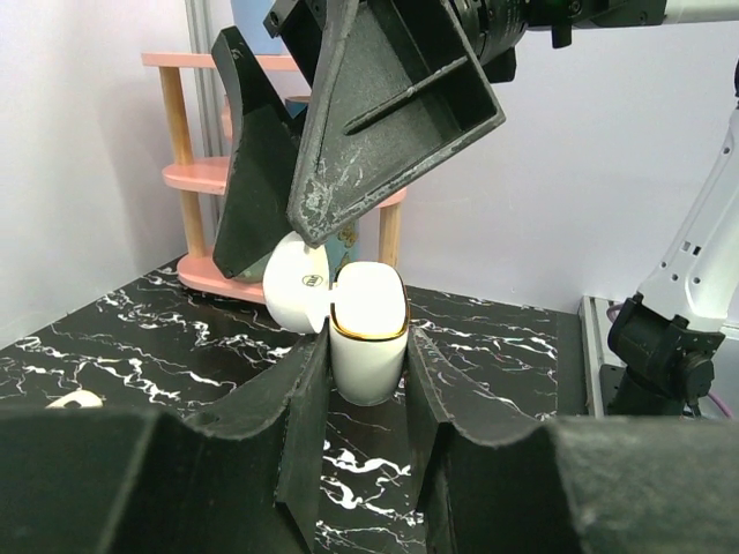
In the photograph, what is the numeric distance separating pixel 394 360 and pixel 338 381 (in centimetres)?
1.9

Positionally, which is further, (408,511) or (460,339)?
(460,339)

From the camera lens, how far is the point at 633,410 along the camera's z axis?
1.549 feet

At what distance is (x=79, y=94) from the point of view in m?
0.63

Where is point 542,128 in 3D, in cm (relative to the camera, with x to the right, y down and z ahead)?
(26.3, -23.5, 68.9)

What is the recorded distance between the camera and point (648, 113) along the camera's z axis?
643mm

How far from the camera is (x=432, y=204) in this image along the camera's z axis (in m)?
0.79

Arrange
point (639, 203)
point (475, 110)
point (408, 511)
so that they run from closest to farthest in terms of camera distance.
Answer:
point (475, 110)
point (408, 511)
point (639, 203)

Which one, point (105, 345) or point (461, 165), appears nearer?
point (105, 345)

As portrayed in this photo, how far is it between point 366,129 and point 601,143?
66.0 centimetres

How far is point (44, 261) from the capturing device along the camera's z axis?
63.4 centimetres

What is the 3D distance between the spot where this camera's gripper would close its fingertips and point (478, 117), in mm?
85

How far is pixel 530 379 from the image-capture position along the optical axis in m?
0.57

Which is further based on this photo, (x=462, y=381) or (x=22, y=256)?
(x=22, y=256)

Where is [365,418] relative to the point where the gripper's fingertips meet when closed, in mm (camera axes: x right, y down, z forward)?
(-4, 135, 355)

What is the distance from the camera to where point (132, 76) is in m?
0.71

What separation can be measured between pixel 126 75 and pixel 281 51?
256 mm

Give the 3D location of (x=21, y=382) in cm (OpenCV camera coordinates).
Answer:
(-42.4, 12.3, 53.9)

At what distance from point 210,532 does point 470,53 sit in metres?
0.15

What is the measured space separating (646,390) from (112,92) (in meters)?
0.82

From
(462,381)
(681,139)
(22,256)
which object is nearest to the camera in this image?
(462,381)

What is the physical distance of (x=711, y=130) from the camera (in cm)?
63.1

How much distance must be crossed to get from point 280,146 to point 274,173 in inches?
0.59

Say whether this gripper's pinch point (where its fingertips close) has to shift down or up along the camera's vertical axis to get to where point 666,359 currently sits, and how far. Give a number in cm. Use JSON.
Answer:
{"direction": "down", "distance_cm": 5.4}

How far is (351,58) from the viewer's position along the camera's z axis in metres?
0.14

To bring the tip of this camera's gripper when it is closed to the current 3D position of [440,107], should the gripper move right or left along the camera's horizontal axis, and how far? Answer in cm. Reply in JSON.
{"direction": "right", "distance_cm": 2.6}

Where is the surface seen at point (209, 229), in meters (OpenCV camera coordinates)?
(-0.338, -0.110, 0.941)
